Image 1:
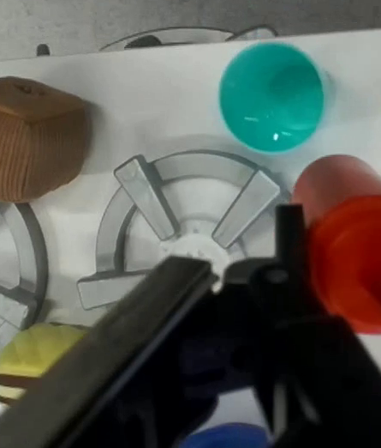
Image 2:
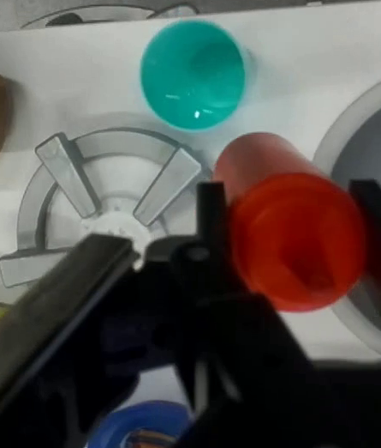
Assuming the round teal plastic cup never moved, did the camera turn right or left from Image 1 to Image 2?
right
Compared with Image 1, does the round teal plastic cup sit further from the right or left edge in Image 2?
right
